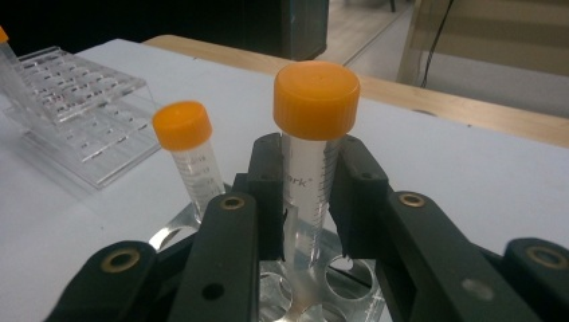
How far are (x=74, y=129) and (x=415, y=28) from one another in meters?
1.472

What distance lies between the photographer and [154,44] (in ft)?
1.909

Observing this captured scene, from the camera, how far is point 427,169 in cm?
26.8

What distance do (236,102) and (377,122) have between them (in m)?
0.171

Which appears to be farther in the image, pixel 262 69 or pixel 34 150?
pixel 262 69

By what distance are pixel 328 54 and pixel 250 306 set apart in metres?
2.401

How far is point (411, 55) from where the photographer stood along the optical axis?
1.437 meters

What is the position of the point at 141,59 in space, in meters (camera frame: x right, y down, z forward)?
(-0.234, -0.166, 0.475)

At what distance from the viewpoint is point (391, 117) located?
0.332 meters

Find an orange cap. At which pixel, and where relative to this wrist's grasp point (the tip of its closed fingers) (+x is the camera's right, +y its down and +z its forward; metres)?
(316, 101), offset (-0.002, -0.019, -0.053)

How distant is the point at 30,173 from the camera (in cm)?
27.8

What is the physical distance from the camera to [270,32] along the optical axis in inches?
58.31

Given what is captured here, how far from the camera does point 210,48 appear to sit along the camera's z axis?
1.825 feet

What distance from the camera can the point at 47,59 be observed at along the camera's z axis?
1.005 feet

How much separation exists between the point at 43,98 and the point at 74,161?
6.8 cm

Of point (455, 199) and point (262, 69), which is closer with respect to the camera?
point (455, 199)

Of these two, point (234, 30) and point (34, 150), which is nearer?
point (34, 150)

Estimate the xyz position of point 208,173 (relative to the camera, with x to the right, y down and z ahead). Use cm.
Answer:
(-3.2, 0.6, 12.5)
